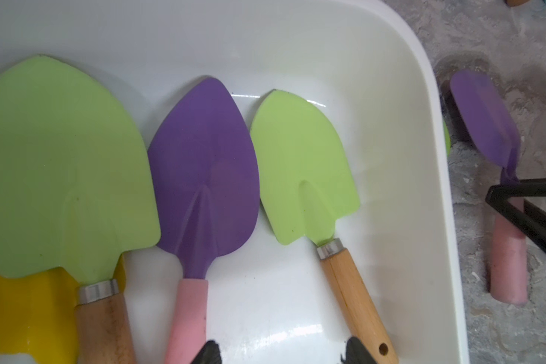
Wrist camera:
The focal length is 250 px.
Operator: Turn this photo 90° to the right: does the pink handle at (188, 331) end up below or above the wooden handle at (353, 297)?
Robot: above
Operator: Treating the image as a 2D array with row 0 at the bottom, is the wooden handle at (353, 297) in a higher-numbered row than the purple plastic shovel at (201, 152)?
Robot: no
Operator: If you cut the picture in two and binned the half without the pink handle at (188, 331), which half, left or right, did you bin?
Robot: right
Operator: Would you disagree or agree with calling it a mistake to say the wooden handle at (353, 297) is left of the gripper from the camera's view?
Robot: agree
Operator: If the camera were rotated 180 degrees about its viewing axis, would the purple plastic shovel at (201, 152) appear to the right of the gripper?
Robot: yes
